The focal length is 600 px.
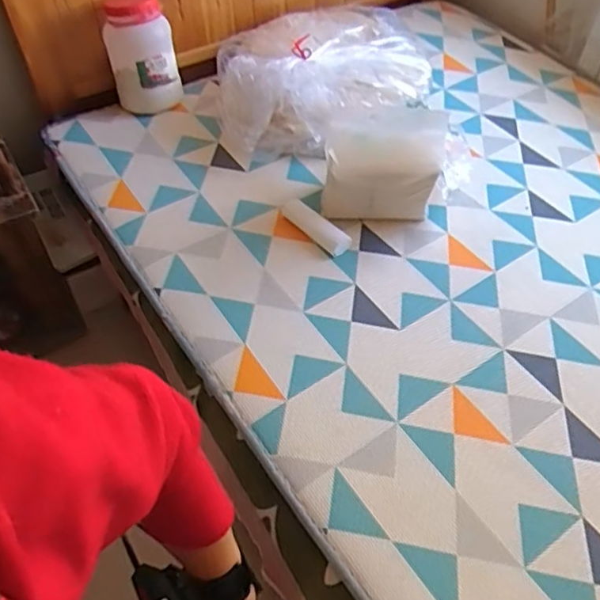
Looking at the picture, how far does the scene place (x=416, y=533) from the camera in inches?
38.00

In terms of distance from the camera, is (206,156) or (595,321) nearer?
(595,321)

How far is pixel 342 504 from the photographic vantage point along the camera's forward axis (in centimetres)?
100.3

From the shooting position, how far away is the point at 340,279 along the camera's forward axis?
4.247 ft

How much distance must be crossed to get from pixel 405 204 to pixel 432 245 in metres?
0.113

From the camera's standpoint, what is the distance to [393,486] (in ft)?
3.327

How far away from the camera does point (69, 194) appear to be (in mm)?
1595

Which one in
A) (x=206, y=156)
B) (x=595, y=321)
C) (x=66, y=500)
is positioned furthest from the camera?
(x=206, y=156)

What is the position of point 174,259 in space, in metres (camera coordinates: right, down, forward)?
(-0.271, -0.089, 1.311)

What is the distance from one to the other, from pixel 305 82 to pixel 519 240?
640 millimetres

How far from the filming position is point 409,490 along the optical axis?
3.311 ft

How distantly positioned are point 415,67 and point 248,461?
1.113 m

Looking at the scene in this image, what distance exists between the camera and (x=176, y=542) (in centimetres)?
48.7

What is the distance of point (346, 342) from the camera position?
119.7 centimetres

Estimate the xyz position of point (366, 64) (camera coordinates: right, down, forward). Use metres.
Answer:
(0.174, -0.620, 1.565)

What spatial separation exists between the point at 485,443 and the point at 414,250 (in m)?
0.475

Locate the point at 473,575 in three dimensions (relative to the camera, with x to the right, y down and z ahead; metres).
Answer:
(0.263, 0.417, 0.923)

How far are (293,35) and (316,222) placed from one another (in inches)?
27.00

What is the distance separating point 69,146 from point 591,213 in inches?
51.80

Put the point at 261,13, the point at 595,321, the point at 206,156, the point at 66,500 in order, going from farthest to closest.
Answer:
the point at 261,13, the point at 206,156, the point at 595,321, the point at 66,500

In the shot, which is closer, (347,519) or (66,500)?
(66,500)

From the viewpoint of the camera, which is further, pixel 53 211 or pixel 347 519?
pixel 53 211

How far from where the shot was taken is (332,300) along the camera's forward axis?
125.8 centimetres
